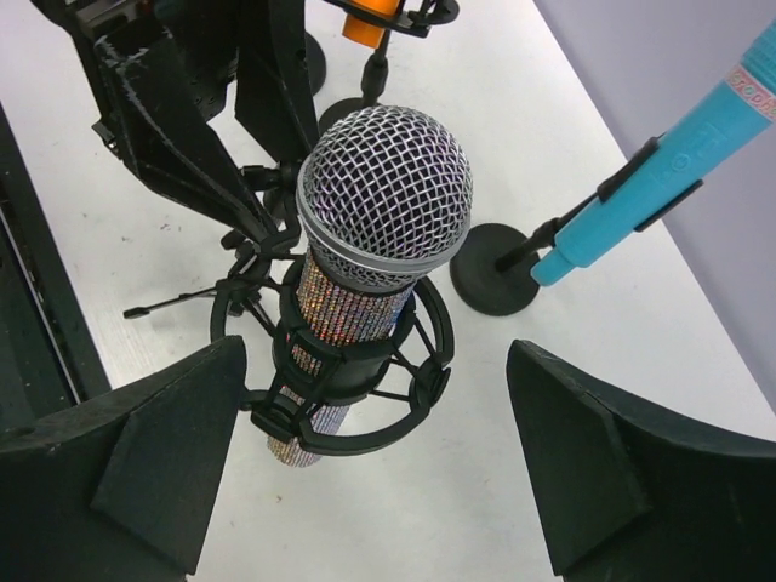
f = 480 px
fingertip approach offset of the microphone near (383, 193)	0.02 m
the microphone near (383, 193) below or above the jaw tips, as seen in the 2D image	above
